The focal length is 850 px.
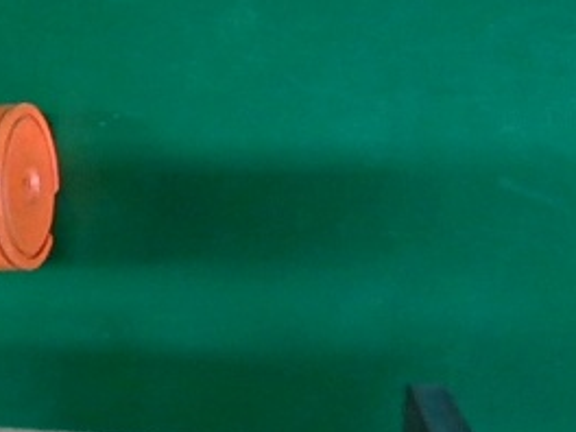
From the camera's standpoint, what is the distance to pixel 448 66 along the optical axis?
0.759 feet

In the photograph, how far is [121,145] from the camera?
0.786 feet

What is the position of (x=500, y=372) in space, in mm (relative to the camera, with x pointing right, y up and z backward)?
(59, -43, -249)

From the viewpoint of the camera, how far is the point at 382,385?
0.251 meters

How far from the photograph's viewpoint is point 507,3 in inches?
8.94

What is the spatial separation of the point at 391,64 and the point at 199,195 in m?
0.065

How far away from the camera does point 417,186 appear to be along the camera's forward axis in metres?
0.239

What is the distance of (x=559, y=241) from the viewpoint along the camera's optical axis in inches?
9.49

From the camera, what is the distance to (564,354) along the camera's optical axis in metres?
0.248

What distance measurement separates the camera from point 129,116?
0.238 metres

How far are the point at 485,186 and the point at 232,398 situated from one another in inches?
3.72

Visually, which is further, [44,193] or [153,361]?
[153,361]

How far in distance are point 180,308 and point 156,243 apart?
2.0 centimetres

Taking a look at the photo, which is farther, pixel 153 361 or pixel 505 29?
pixel 153 361

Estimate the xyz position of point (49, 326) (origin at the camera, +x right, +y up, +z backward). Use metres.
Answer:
(-0.071, -0.032, -0.252)

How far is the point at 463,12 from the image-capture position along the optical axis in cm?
22.8

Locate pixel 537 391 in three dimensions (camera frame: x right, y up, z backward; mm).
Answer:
(69, -48, -250)

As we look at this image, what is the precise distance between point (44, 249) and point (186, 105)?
0.056 metres

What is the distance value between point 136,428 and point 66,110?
9.6 centimetres

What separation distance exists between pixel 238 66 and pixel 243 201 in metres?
0.038
